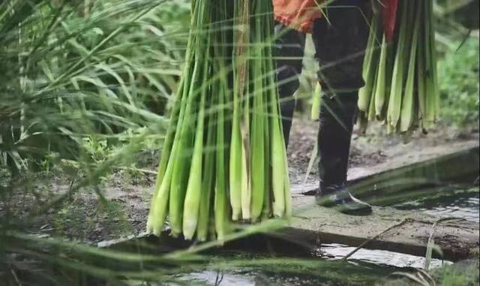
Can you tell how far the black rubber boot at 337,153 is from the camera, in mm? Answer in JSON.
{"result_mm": 4278}
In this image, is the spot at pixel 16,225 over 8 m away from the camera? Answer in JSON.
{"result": false}
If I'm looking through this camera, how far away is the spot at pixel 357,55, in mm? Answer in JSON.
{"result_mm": 4147}
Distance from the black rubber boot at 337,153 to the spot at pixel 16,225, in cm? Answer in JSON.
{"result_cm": 120.3}
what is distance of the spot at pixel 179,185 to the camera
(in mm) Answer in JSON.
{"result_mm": 3692}
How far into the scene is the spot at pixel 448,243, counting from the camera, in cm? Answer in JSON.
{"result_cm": 433.2}
